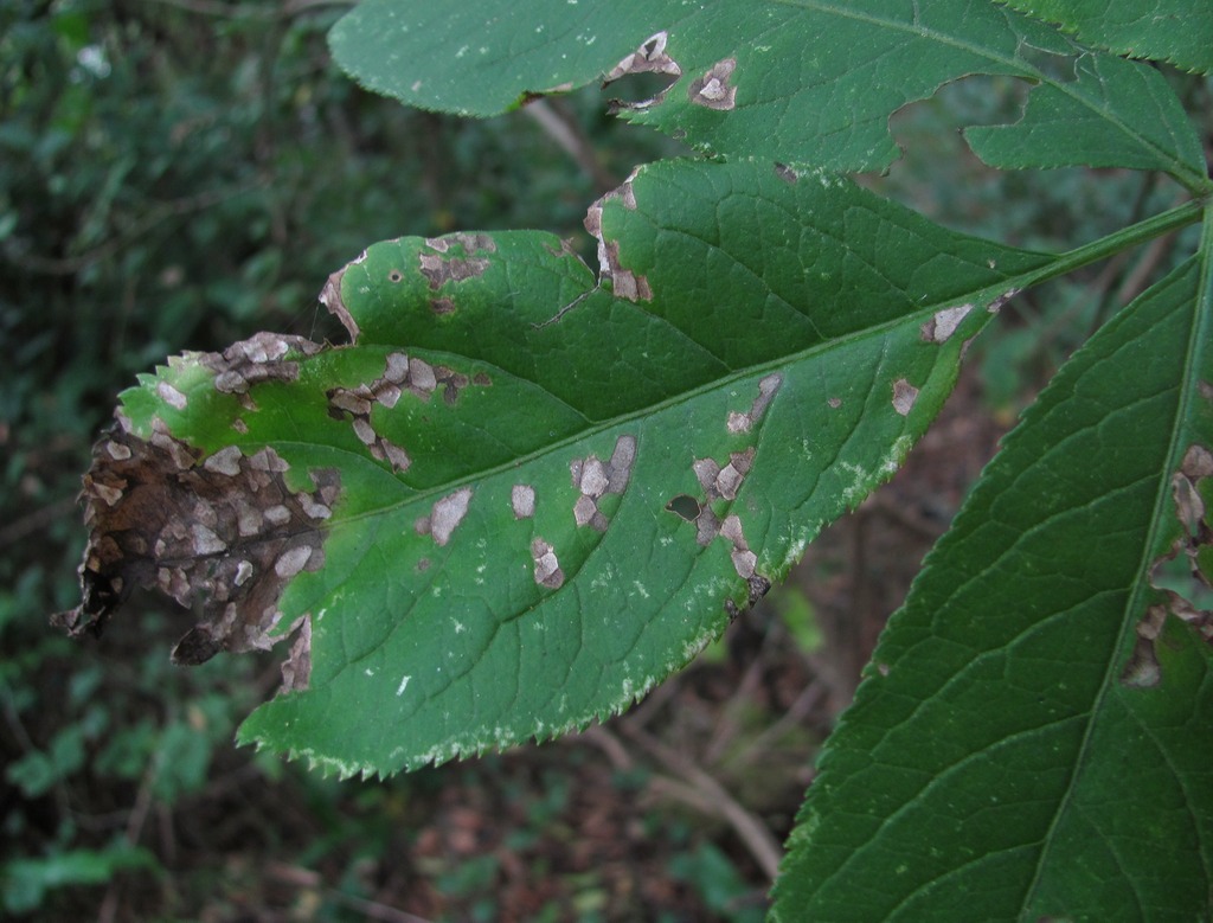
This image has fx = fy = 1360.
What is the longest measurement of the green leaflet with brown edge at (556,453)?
4.1 inches
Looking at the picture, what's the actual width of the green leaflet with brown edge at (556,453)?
2.0 inches
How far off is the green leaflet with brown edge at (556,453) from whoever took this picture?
5.6 inches
